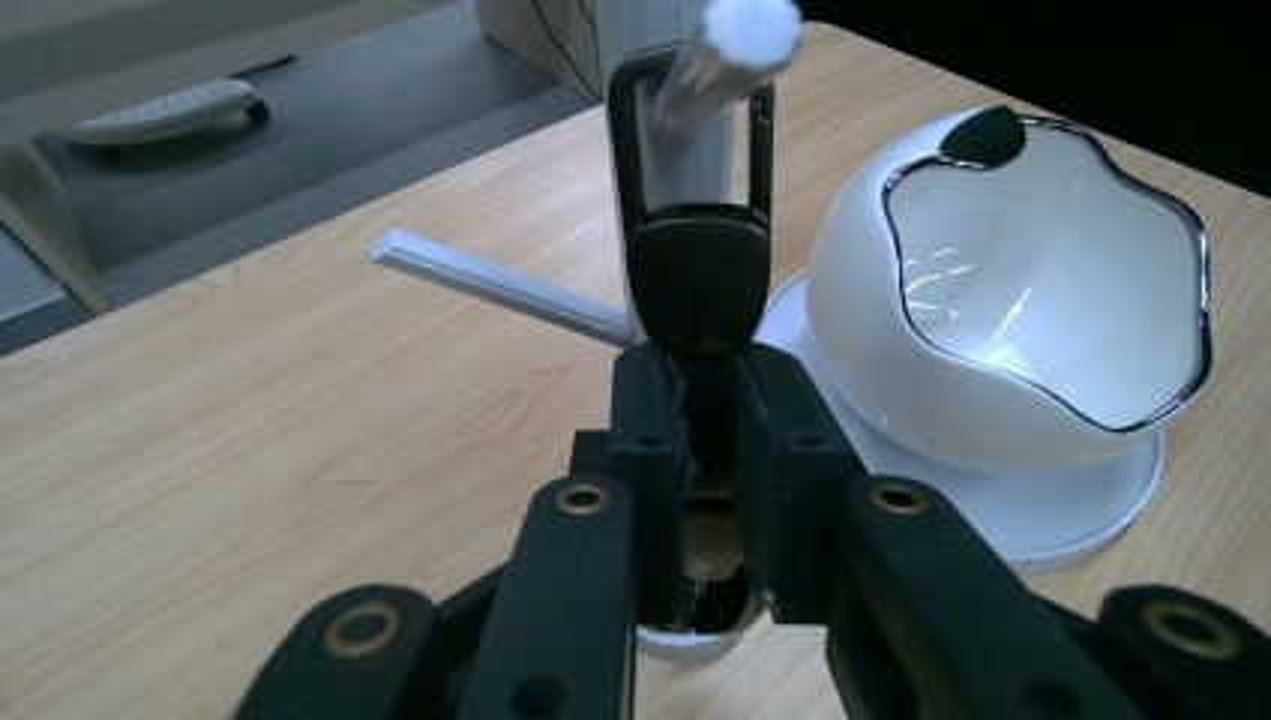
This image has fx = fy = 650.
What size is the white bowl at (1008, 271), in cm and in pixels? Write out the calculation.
True size ≈ 13.5 cm
Edge pixels: (807, 291), (1206, 291)
Size in the image = 1206 - 807 = 399 px
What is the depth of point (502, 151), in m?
0.430
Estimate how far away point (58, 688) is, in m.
0.223
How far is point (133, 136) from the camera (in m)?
1.467
